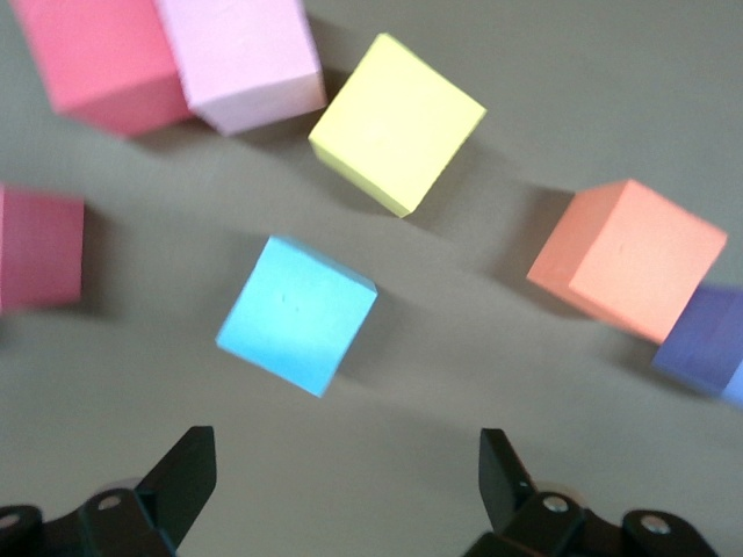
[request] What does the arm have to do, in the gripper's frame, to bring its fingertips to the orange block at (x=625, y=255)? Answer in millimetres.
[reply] Right 136 millimetres, up 70 millimetres, forward 67 millimetres.
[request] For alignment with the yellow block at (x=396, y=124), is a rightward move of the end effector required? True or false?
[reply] True.
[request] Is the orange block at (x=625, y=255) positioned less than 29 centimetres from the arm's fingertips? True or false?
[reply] True.
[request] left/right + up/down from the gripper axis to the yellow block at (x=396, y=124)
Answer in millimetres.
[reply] Right 20 millimetres, up 133 millimetres.
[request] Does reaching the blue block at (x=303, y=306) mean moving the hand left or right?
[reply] Left.
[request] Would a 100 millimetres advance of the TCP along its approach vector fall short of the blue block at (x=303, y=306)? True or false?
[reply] False.
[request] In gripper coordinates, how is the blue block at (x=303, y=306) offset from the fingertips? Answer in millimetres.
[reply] Left 25 millimetres, up 45 millimetres, forward 62 millimetres.
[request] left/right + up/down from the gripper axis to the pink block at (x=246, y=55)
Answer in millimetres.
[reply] Left 50 millimetres, up 165 millimetres.
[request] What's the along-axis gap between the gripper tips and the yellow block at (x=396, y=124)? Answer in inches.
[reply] Roughly 2.4 inches.
